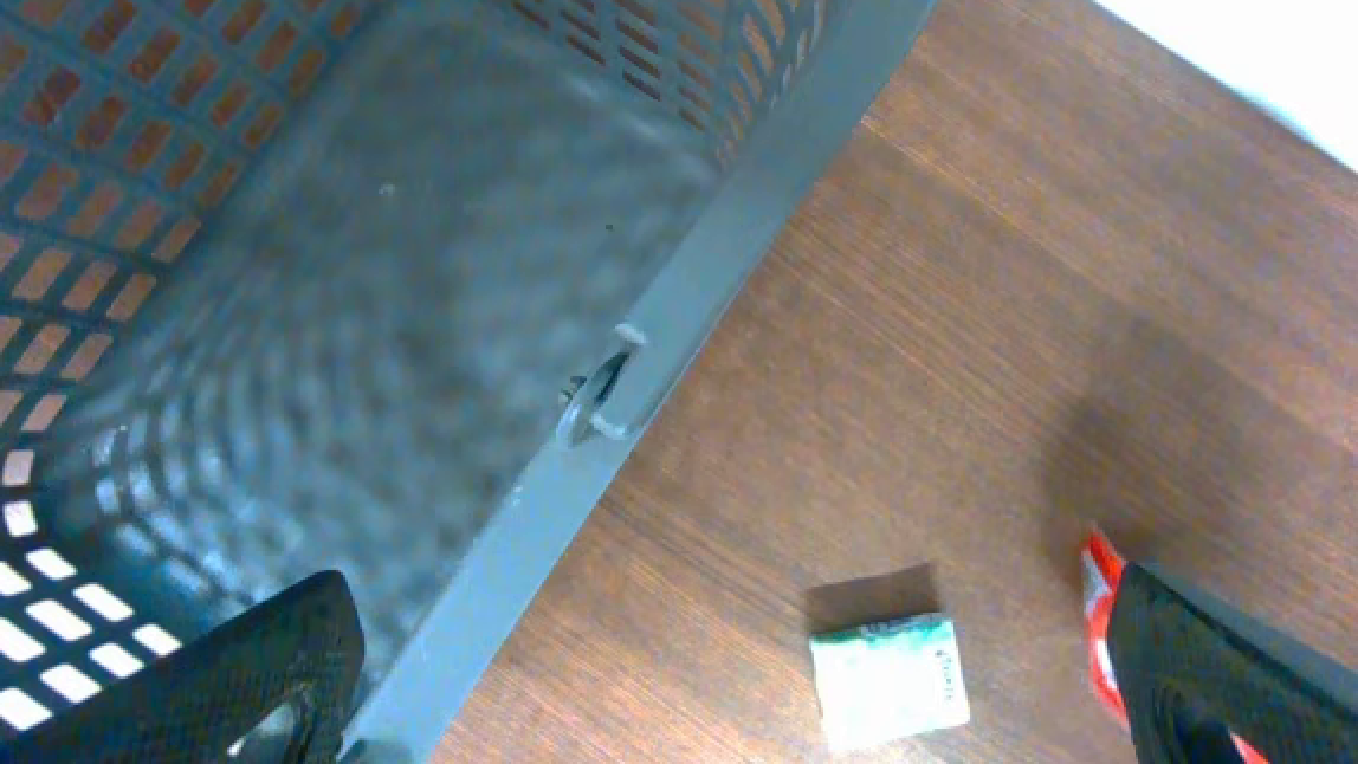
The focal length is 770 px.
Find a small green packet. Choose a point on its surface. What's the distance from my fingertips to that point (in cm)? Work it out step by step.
Where the fingertips would meet: pixel (732, 611), depth ≈ 9.5 cm
Small green packet: pixel (893, 696), depth ≈ 39.7 cm
Forward = object depth - fingertip depth = 39.7 - 9.5 = 30.2 cm
Right of the fingertips ≈ 8.0 cm
Down from the fingertips ≈ 15.1 cm
Straight-line distance = sqrt(forward^2 + right^2 + down^2) = sqrt(30.2^2 + 8.0^2 + 15.1^2) = 34.7 cm
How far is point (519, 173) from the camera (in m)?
0.416
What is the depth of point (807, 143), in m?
0.162
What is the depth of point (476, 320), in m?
0.409
